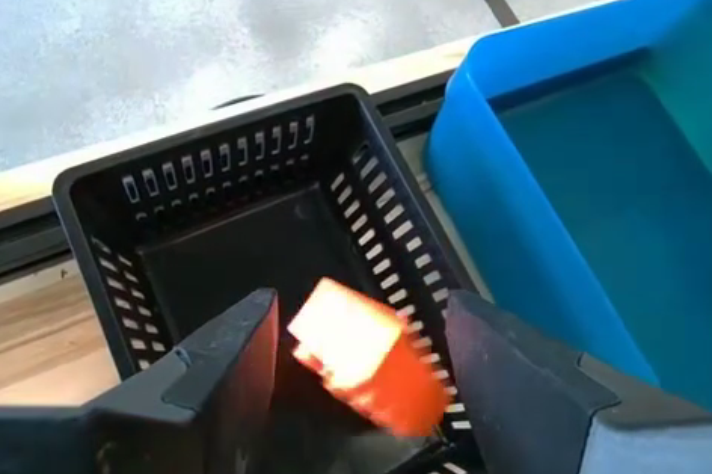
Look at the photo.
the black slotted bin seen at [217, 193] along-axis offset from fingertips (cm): 9.3
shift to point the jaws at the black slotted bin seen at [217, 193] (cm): 5.4 left; 0.2 up
